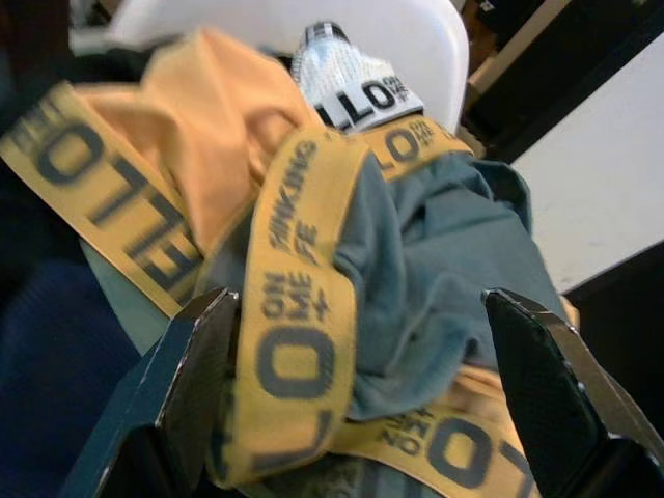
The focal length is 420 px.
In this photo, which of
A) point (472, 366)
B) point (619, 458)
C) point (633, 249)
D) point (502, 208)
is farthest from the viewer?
point (633, 249)

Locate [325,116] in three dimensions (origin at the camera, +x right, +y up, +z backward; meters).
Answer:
(-0.007, 0.075, -0.244)

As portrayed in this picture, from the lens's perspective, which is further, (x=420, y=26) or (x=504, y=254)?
(x=420, y=26)

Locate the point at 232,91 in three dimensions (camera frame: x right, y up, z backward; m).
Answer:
(-0.038, 0.056, -0.152)

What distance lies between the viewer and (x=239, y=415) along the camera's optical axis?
0.328ft

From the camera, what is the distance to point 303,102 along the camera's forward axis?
6.92 inches

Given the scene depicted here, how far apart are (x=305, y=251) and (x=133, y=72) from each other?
11.2cm

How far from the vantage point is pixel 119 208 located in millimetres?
133

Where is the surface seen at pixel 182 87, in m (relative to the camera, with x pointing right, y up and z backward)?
(-0.053, 0.054, -0.144)

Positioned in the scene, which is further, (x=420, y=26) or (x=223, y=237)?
(x=420, y=26)

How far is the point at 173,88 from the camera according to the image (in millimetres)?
143

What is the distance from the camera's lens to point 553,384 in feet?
0.252

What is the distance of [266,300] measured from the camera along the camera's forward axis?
0.365 ft

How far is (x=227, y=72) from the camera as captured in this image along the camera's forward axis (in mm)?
154

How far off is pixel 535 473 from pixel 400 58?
0.366m

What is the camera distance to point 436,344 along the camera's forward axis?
0.135 metres

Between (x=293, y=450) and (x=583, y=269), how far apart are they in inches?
43.99

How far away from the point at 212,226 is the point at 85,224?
39 millimetres

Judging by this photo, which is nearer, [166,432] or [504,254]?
[166,432]

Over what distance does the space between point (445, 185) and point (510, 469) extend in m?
0.136

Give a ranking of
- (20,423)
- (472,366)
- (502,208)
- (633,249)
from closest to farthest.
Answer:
1. (20,423)
2. (472,366)
3. (502,208)
4. (633,249)

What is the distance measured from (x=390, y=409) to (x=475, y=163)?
0.167m

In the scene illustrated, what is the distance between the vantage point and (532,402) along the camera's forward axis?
8.4cm
